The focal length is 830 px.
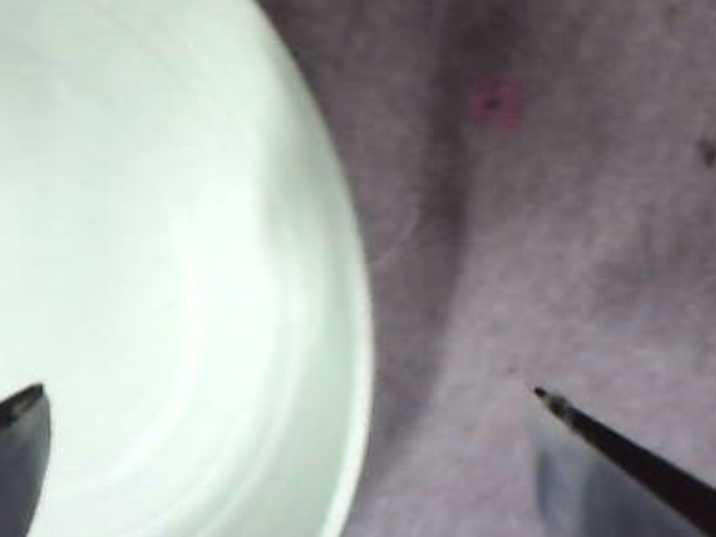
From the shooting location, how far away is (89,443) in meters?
0.20

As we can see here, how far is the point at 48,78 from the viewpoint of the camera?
178 mm

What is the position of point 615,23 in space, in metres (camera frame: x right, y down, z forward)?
(0.045, -0.043, 0.150)

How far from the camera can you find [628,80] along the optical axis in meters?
0.15

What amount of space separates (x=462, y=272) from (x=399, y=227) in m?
0.01

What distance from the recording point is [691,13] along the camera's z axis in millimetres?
147

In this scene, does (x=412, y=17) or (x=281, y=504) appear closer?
(x=412, y=17)

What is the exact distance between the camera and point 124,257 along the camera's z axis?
0.18 metres

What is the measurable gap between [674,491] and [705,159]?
72mm

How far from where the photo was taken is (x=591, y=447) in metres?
0.11

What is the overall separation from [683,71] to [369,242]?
0.07 m

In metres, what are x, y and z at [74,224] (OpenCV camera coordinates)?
(-0.065, -0.010, 0.186)

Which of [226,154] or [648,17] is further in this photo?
[226,154]

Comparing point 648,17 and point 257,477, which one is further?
point 257,477

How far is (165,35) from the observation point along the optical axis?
16.9 centimetres

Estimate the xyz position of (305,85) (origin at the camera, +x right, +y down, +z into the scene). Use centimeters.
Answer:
(-1.0, -3.6, 16.2)

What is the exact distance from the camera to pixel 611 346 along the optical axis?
0.17m

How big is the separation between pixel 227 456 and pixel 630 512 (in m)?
0.11

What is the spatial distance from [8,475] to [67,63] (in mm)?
100

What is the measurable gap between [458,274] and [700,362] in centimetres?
4.7

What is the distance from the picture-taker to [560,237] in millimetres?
162
